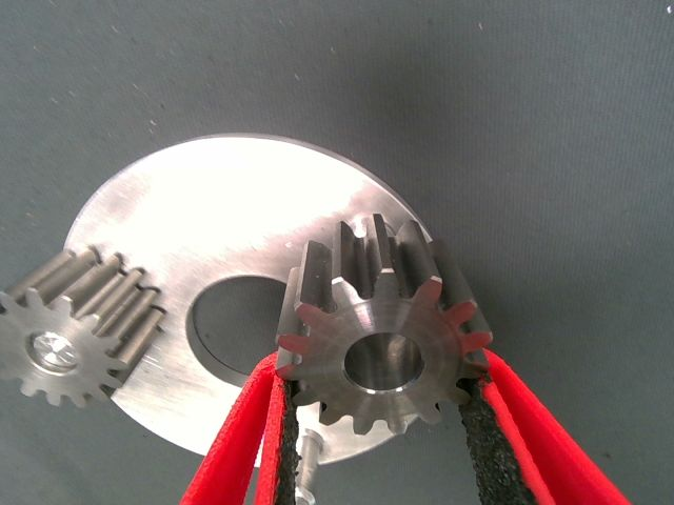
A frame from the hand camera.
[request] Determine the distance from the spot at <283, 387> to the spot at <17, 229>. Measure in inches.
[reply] Approx. 4.5 inches
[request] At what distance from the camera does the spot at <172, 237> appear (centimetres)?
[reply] Approx. 12.4 centimetres
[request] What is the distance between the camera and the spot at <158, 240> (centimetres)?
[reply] Approx. 12.5 centimetres
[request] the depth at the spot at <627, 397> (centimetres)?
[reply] Approx. 15.8 centimetres
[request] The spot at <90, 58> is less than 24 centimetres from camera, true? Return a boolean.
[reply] True
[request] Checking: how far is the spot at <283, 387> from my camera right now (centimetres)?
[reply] Approx. 8.0 centimetres
